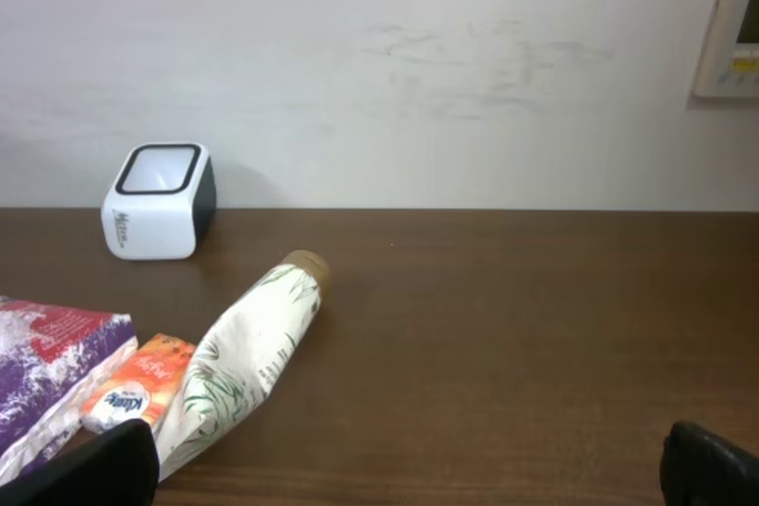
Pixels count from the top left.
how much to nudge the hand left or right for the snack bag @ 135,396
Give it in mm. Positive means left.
+165
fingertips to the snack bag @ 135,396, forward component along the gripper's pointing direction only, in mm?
170
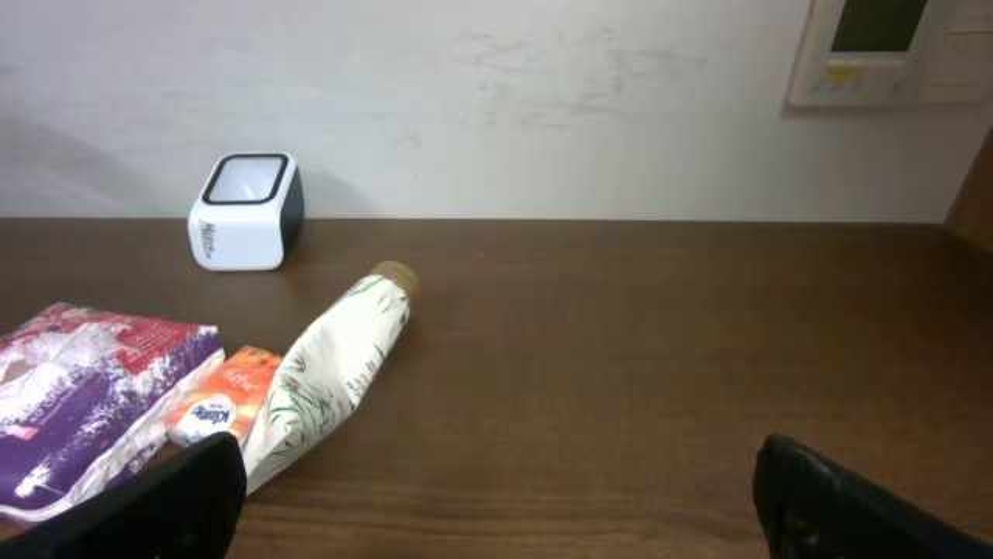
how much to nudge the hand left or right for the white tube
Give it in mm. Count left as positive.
+104
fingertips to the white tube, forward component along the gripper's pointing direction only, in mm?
187
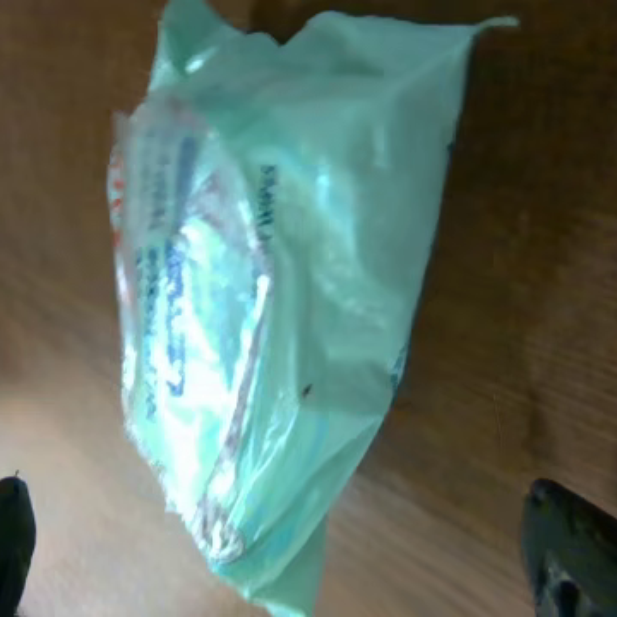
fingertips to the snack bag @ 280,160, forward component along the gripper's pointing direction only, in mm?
10
